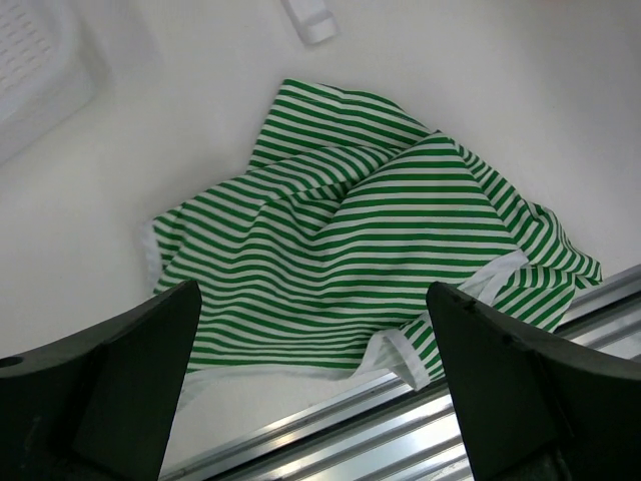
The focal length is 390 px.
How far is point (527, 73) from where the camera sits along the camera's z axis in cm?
36.9

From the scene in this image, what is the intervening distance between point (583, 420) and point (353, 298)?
0.25 metres

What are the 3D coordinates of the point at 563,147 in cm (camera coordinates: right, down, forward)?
(23.0, -9.2, 36.9)

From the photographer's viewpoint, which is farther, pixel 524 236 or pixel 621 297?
pixel 621 297

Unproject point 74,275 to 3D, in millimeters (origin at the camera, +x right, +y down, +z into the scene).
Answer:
(-223, 28, 349)

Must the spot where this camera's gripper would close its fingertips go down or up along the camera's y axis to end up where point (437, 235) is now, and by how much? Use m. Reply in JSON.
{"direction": "up", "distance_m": 0.026}

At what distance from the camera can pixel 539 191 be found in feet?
1.20

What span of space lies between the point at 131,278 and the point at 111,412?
29.3 cm

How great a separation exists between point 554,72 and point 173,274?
1.301 ft

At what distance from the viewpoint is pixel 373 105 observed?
1.155ft

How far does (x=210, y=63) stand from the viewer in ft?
1.18

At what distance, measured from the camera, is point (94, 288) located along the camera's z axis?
0.35m

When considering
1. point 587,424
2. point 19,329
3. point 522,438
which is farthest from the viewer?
point 19,329

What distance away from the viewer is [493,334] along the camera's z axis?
0.10m

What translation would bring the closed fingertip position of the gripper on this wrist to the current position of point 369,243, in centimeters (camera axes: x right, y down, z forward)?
(4.0, -2.0, 16.4)

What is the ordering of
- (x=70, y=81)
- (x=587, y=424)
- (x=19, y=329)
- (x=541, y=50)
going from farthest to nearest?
(x=541, y=50) > (x=19, y=329) > (x=70, y=81) > (x=587, y=424)

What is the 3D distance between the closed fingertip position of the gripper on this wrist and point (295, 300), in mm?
179

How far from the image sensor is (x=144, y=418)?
10.2cm

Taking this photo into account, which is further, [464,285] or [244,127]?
[244,127]

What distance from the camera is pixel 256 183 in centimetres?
31.9

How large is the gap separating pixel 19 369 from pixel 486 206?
30.8 cm

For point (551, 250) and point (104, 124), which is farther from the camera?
point (104, 124)

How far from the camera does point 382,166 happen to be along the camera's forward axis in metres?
0.32

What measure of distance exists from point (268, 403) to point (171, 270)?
14.8cm

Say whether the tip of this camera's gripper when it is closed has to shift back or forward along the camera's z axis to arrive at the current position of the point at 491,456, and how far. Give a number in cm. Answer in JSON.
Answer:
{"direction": "back", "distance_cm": 5.1}

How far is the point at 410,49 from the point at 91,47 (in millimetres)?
296

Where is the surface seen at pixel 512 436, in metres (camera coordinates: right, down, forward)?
(0.043, 0.044, 0.088)
